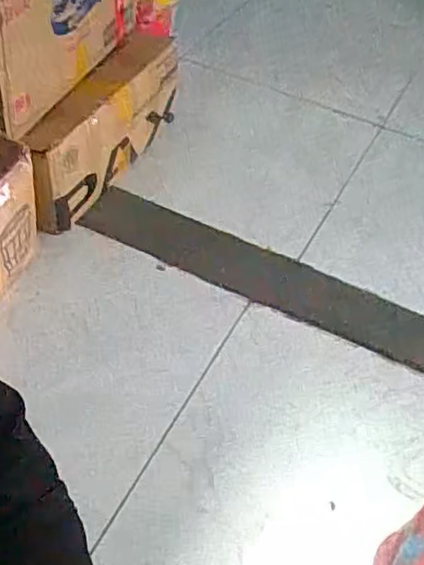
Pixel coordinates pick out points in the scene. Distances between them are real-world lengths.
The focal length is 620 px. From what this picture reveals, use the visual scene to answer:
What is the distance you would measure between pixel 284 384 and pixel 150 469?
0.240 meters

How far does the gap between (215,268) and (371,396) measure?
0.384 metres

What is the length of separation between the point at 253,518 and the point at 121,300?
1.327 feet

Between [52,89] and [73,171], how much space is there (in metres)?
0.158

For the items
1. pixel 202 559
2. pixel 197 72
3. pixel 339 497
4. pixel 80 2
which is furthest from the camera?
pixel 197 72

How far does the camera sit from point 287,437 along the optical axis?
0.851 meters

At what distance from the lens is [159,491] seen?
0.766m

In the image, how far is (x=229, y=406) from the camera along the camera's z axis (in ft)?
2.851

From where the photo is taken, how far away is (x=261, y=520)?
29.74 inches

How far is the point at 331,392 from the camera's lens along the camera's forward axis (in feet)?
2.983

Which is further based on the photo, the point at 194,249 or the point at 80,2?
the point at 194,249

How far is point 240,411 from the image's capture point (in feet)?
2.841

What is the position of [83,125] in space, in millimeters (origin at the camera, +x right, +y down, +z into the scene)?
(-206, -250, 997)

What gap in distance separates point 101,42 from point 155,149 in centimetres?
24.8

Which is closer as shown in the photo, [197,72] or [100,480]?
[100,480]

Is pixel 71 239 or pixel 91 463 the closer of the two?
pixel 91 463

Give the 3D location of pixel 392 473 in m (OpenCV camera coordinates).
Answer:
(0.240, 0.255, 0.828)

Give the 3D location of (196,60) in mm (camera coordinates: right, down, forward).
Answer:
(-38, -513, 1478)

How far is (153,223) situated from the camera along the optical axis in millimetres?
1160

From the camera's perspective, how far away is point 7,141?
89.2 centimetres

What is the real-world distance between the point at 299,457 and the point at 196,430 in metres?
0.142

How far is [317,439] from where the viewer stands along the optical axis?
859 millimetres

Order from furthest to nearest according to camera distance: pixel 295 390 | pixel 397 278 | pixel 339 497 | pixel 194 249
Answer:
pixel 397 278, pixel 194 249, pixel 295 390, pixel 339 497
